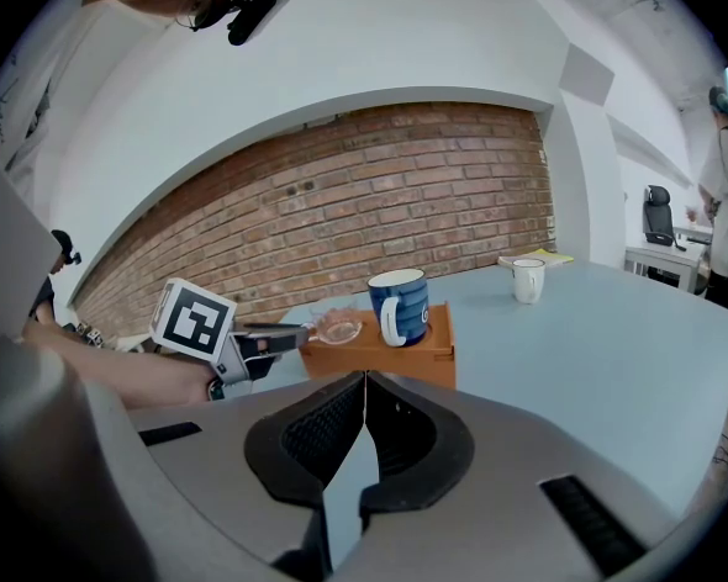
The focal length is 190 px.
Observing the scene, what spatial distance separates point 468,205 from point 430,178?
0.582 feet

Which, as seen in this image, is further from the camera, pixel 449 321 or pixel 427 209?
pixel 427 209

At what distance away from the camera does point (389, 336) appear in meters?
0.20

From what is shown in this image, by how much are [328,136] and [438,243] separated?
22.26 inches

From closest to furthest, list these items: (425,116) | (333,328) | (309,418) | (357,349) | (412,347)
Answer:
(309,418)
(412,347)
(357,349)
(333,328)
(425,116)

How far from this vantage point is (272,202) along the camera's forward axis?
62.1cm

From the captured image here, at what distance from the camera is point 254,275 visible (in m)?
0.71

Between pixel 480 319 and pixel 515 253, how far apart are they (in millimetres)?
528

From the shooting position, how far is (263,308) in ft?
2.49

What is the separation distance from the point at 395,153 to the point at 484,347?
0.65 meters

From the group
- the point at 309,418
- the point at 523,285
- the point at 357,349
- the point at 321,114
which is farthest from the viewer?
the point at 321,114

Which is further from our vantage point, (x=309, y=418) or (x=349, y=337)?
(x=349, y=337)

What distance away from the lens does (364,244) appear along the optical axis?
0.67 meters

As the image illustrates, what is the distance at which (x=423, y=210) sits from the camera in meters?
0.62

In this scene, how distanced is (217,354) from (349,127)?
0.75 metres

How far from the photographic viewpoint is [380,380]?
9.3 centimetres

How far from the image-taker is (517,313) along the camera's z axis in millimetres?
339

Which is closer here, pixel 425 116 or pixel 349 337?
pixel 349 337

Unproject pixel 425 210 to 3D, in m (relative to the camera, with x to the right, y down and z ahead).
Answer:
(0.221, -0.290, 0.621)

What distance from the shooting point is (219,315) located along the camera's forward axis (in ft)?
0.50

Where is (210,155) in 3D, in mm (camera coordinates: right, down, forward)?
(-561, -485, 467)

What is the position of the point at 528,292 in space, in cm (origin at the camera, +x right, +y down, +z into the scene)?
(37.0, 0.8, 34.0)

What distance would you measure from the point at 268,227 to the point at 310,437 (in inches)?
29.36
